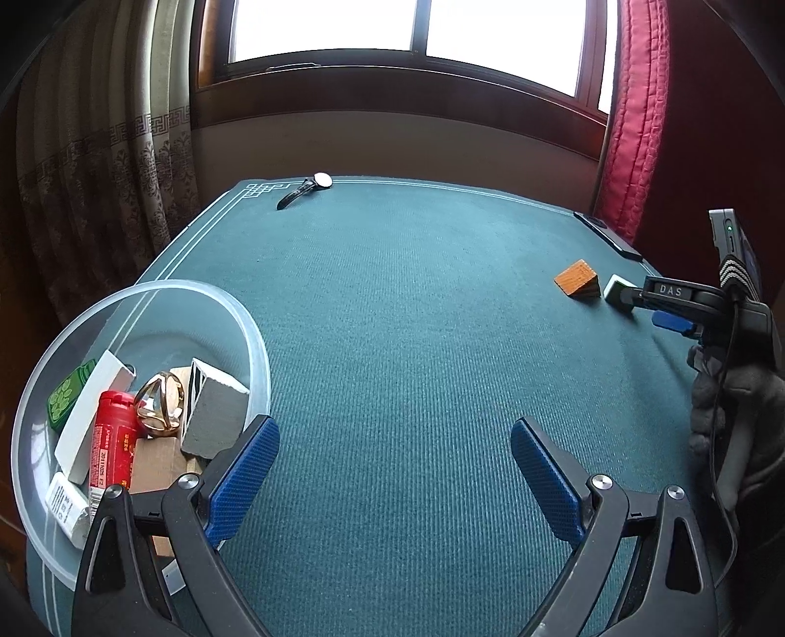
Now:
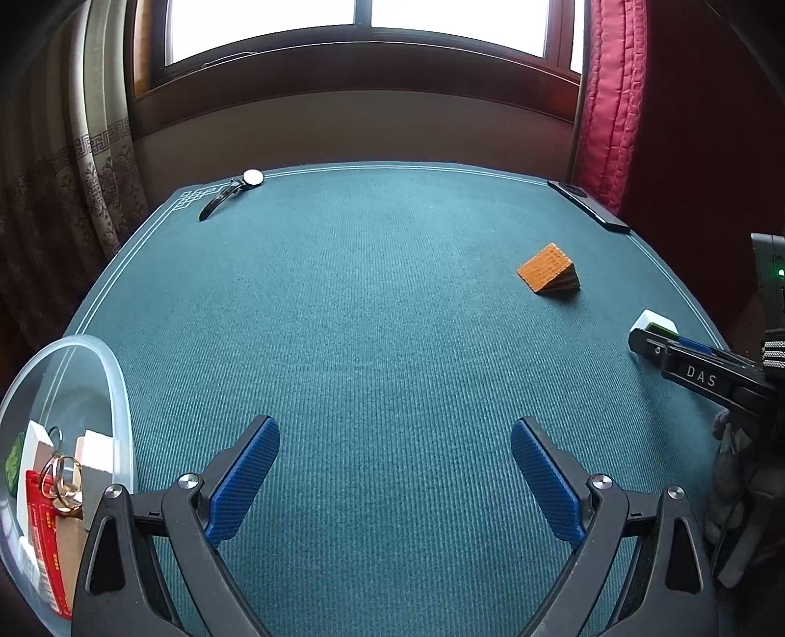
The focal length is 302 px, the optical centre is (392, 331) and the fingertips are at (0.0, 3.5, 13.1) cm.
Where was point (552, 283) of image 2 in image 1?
[581, 290]
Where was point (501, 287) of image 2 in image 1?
[542, 289]
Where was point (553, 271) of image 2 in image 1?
[582, 280]
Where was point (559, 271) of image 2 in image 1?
[586, 280]
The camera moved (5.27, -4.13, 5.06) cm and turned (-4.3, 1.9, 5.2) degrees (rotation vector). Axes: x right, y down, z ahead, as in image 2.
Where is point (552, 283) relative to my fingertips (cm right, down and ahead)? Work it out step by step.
In image 1: (581, 290)
Lens distortion: too large to triangulate
Estimated depth ≈ 22.2 cm
Right of the camera ≈ 13.2 cm
Down from the camera ≈ -3.9 cm
From the fingertips = (right, down, depth) - fingertips = (13.2, -3.9, 22.2) - (0.0, 3.5, 13.1) = (13.2, -7.4, 9.1) cm
Would the fingertips close on that exact spot? no
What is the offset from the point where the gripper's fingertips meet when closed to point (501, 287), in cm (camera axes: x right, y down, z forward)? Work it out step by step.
In image 1: (542, 289)
Lens distortion: too large to triangulate
Estimated depth ≈ 22.8 cm
Right of the camera ≈ 8.7 cm
Down from the camera ≈ -3.5 cm
From the fingertips = (right, down, depth) - fingertips = (8.7, -3.5, 22.8) - (0.0, 3.5, 13.1) = (8.7, -7.0, 9.7) cm
Would the fingertips close on that exact spot? no
